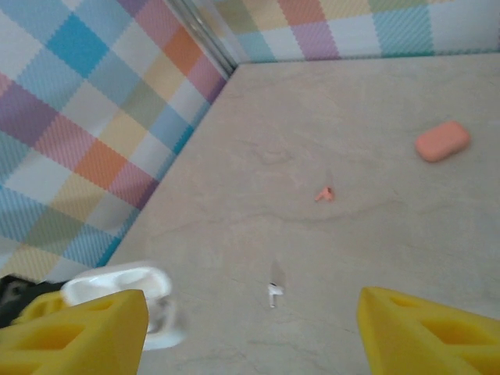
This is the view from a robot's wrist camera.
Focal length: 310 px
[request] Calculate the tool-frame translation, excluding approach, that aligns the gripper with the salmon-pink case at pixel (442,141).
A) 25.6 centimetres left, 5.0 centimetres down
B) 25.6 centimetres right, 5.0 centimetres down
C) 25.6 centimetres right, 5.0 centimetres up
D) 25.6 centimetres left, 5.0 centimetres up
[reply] B)
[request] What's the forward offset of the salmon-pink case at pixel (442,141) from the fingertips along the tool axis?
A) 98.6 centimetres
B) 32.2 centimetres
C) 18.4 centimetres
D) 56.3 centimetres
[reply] B)
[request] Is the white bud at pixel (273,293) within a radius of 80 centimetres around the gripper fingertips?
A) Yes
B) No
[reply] A)
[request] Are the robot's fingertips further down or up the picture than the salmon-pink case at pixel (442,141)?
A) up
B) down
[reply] B)
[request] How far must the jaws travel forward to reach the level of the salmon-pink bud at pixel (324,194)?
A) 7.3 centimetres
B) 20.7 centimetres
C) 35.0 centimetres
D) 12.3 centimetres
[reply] C)
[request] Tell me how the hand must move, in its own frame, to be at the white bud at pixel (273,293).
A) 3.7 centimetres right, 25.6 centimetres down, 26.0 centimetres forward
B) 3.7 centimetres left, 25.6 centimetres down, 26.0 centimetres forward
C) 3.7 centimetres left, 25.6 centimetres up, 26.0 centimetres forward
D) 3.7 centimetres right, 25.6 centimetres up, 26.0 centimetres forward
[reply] A)
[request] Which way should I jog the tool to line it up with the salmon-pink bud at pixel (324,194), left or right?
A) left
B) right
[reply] B)
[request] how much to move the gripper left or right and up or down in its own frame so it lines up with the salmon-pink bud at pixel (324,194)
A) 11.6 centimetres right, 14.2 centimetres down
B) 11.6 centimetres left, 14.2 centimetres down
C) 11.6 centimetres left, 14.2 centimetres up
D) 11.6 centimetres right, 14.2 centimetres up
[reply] A)
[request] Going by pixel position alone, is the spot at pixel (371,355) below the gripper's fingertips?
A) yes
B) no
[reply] A)
